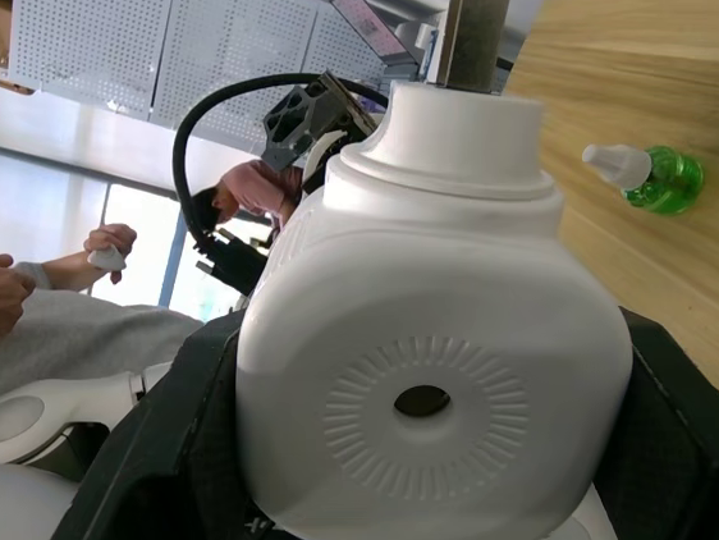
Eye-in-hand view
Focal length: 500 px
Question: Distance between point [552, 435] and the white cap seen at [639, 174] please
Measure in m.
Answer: It's about 0.29 m.

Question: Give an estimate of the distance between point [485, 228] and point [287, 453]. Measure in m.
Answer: Looks like 0.04 m.

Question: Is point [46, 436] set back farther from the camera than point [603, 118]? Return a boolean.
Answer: False

